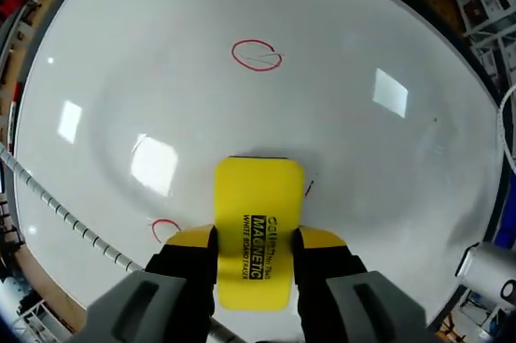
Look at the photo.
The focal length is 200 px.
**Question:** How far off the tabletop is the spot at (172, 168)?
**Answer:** 0 mm

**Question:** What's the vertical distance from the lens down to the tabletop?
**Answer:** 138 mm

